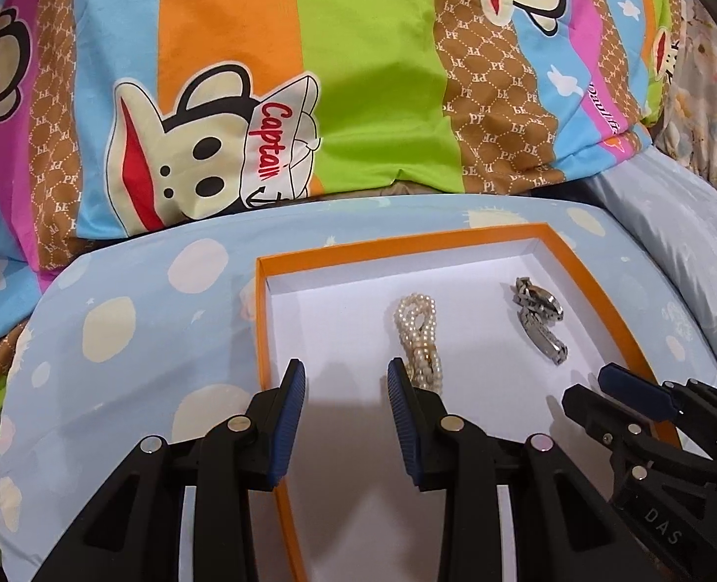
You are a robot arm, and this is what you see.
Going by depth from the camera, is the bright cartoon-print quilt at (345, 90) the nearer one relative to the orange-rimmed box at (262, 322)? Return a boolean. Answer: false
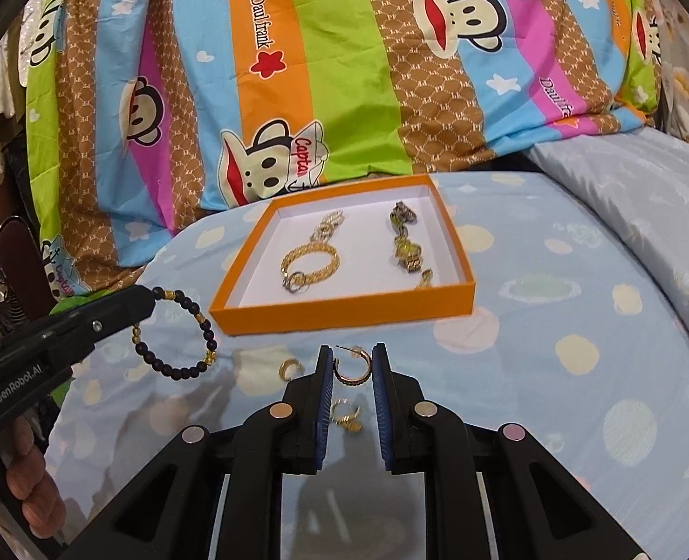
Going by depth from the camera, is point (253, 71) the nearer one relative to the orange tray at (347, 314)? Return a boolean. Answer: false
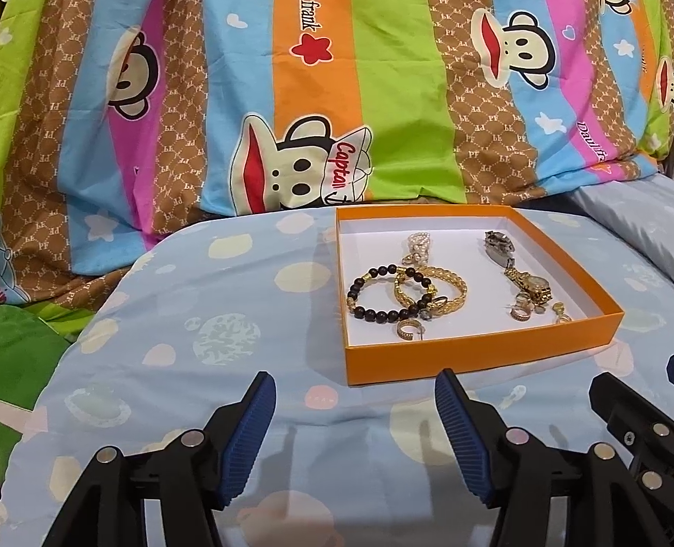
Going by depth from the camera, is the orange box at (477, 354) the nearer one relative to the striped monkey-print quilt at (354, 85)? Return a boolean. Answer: true
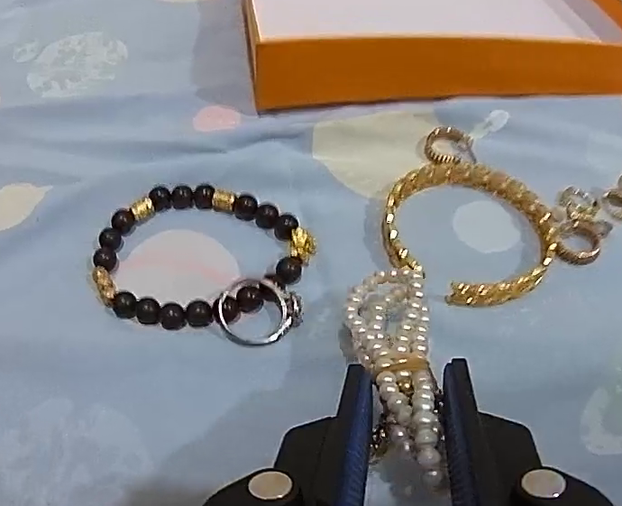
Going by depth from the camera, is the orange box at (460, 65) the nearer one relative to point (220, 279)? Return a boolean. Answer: false
